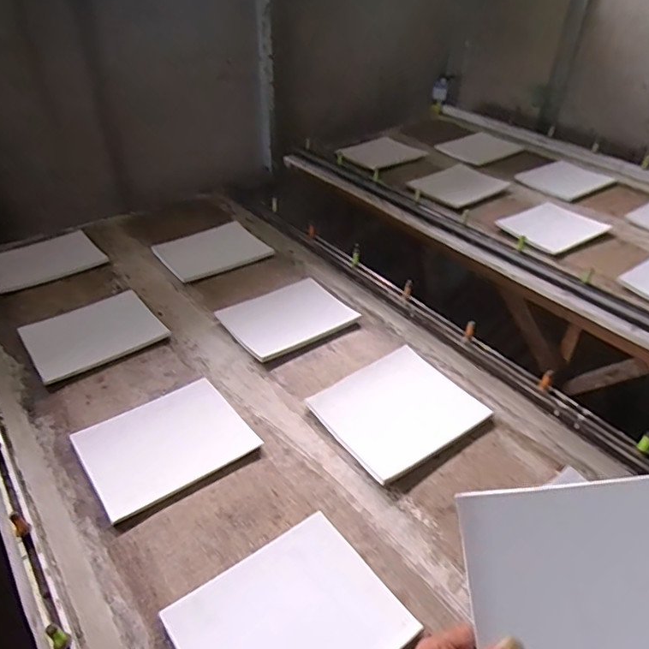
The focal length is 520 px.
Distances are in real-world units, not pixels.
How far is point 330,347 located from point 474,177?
892mm

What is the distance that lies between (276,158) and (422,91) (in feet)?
2.335

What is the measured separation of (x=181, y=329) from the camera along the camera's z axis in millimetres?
1099

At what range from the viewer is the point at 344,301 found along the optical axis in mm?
1193

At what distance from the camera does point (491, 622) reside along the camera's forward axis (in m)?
0.444

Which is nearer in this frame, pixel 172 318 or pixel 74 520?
pixel 74 520

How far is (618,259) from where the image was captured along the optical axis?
1.345 meters

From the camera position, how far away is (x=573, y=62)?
6.519 ft

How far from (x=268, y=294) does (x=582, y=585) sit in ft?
2.895

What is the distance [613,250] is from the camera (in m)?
1.391

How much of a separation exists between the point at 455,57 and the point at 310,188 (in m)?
0.927

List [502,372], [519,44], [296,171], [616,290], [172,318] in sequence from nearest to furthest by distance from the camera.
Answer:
[502,372] < [172,318] < [616,290] < [296,171] < [519,44]

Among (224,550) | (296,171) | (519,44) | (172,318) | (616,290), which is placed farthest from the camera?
(519,44)

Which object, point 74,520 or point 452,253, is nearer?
point 74,520

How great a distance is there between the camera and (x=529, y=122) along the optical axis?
2178mm

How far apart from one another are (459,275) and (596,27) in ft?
3.086

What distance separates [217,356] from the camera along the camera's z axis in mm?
1047

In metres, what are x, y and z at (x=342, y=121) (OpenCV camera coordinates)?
(0.067, -0.813, 2.130)

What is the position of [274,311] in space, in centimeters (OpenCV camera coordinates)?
(-11.2, -2.8, 114.5)

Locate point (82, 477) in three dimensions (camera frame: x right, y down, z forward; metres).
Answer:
(-0.395, 0.250, 0.814)

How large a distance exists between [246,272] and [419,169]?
712 millimetres

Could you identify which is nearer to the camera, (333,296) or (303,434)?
(303,434)

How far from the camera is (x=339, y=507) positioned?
800 millimetres
